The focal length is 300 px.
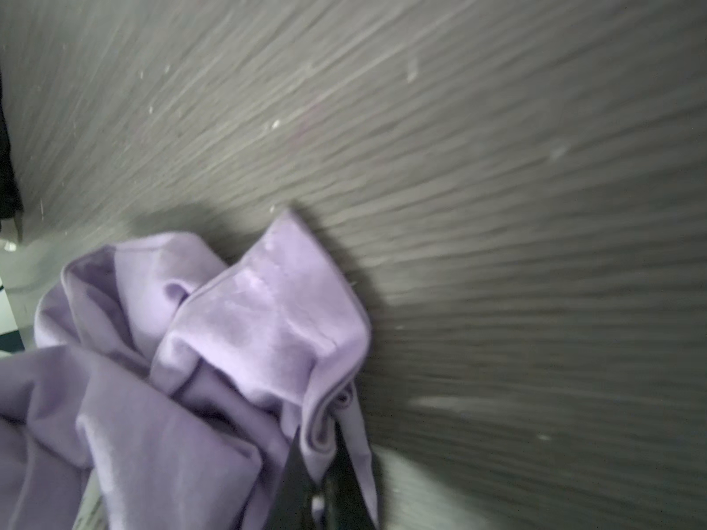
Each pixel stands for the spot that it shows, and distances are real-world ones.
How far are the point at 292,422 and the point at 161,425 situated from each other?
4.3cm

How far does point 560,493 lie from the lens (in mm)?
71

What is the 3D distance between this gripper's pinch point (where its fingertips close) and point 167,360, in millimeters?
58

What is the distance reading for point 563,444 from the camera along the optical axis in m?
0.069

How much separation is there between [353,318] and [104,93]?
0.173 metres

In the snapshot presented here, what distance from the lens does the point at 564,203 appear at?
0.061 metres

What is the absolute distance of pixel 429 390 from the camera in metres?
0.082

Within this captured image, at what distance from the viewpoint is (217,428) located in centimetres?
10.0

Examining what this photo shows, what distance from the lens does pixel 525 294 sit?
0.067 m

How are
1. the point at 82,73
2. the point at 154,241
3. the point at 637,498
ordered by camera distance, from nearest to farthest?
the point at 637,498
the point at 154,241
the point at 82,73

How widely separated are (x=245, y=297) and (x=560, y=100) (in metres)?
0.087

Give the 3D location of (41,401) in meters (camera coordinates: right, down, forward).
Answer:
(-0.112, 0.046, 0.094)

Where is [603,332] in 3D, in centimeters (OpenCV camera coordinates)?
(4.7, 1.2, 6.2)

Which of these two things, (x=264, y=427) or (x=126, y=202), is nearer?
(x=264, y=427)

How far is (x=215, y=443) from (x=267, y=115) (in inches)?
3.93

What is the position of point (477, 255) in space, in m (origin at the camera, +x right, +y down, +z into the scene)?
(0.027, -0.002, 0.070)

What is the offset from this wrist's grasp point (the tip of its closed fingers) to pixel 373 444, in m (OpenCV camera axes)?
(0.018, 0.003, 0.004)

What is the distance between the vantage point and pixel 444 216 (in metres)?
0.072

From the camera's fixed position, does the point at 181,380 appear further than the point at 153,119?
No

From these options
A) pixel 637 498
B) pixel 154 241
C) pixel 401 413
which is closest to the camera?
pixel 637 498

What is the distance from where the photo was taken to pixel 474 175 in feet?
0.219

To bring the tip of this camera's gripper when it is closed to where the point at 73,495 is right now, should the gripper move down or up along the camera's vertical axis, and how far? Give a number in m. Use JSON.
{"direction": "down", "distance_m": 0.019}

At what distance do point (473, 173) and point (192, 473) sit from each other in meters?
0.110

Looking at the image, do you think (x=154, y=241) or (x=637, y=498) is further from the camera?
(x=154, y=241)

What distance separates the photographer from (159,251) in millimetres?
106

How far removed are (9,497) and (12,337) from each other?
0.735 meters

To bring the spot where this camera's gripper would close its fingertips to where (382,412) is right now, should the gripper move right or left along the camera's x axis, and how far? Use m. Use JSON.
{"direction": "right", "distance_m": 0.021}
